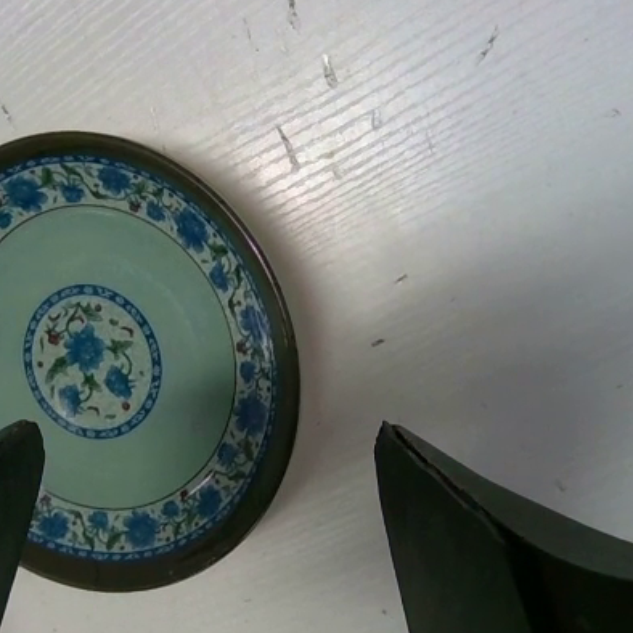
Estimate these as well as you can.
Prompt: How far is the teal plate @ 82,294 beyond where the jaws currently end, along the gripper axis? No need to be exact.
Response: about 3 in

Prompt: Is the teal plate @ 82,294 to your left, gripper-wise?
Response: yes

